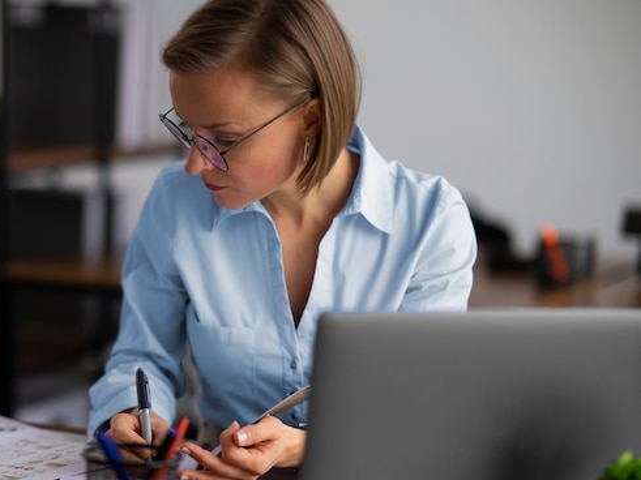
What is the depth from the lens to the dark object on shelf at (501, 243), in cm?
377.5
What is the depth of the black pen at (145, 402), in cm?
144.2
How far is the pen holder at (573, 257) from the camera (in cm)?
332.0
